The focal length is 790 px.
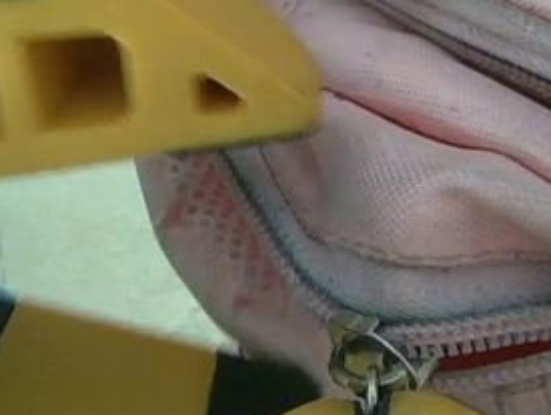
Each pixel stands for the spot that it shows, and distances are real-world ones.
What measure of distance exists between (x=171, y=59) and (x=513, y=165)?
0.152 ft

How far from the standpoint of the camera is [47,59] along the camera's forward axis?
75 mm

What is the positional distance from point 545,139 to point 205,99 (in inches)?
1.72

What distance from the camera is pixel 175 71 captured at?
0.247 ft

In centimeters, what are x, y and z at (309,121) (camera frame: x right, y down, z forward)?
(0.4, -0.9, 8.3)

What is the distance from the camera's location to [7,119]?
73 mm

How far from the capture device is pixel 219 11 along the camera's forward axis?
3.14 inches

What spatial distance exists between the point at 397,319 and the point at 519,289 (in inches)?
0.65

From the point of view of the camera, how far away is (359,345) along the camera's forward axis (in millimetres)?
104

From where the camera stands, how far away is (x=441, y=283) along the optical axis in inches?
3.98

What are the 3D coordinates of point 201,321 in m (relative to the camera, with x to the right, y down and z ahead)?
(-0.026, 0.041, 0.296)

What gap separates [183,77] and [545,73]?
1.92 inches

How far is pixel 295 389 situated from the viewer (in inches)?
4.60

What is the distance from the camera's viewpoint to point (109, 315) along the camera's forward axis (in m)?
0.329

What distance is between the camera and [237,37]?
79mm

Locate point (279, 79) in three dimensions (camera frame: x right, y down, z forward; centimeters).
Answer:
(0.1, -1.3, 8.0)
